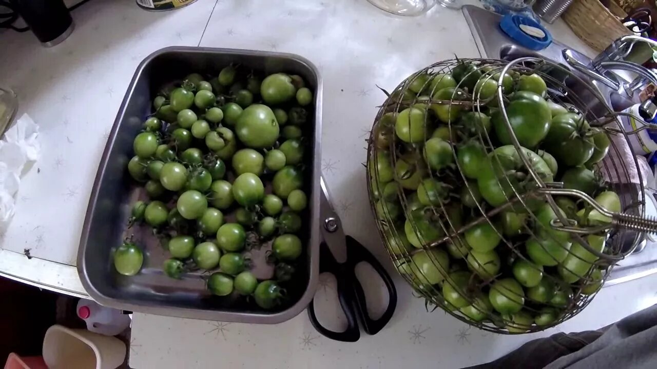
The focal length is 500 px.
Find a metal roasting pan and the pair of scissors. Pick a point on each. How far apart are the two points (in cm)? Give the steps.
Metal roasting pan: pixel (129, 192), depth: about 65.6 cm
Pair of scissors: pixel (349, 278), depth: about 60.4 cm
Difference across the image: about 30.5 cm
Depth difference = 65.6 - 60.4 = 5.2 cm
Distance = sqrt(difference across the image^2 + depth difference^2) = sqrt(30.5^2 + 5.2^2) = 30.9 cm
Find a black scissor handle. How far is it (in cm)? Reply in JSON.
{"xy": [359, 294], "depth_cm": 59.9}
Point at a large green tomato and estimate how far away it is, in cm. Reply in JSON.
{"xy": [509, 170], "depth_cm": 46.0}
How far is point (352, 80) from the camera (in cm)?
76.7
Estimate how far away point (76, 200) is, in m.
0.65
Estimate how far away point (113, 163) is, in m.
0.62
